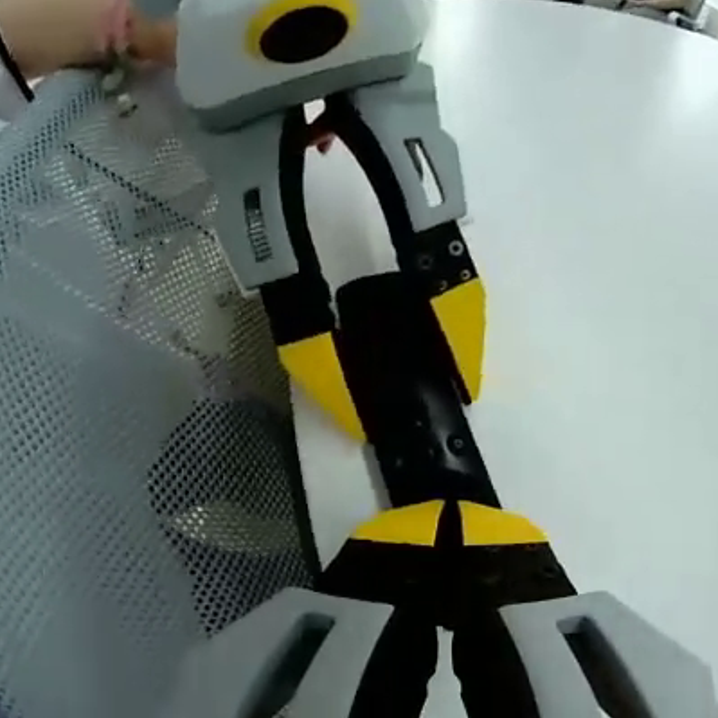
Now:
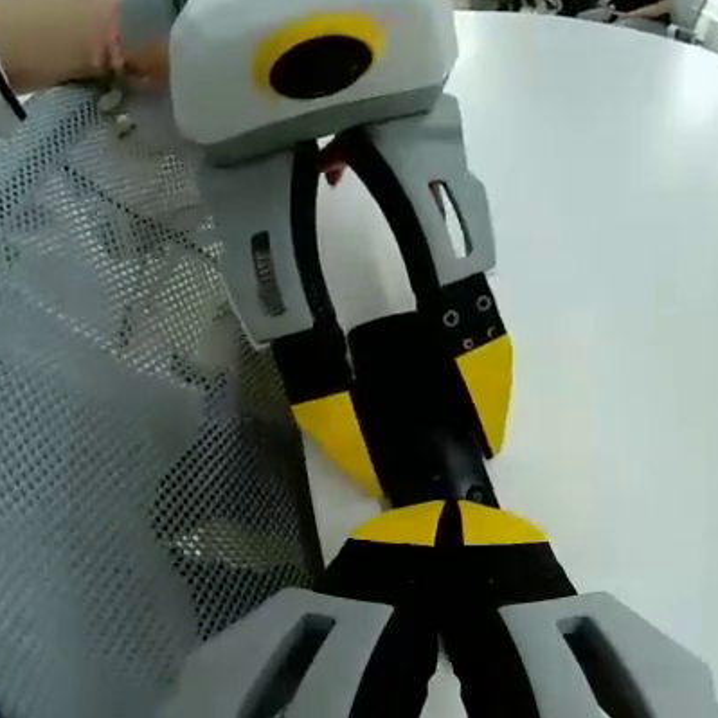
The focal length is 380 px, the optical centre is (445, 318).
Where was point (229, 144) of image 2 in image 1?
[222, 111]
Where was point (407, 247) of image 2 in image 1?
[386, 201]
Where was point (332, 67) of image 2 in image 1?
[313, 34]
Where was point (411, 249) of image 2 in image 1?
[389, 201]
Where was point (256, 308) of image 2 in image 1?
[246, 257]
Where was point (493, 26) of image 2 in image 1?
[487, 10]
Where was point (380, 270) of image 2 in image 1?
[368, 238]
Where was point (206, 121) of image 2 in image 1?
[203, 87]
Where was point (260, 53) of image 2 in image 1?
[251, 24]
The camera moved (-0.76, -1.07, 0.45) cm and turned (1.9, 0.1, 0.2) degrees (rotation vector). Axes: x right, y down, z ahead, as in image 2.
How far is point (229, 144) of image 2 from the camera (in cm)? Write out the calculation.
Same point in image 1: (222, 111)
Lens distortion: too large to triangulate
Estimated depth ~ 8.2 cm
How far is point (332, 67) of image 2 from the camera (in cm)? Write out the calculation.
Same point in image 1: (313, 34)
Lens distortion: too large to triangulate
Estimated depth ~ 6.3 cm
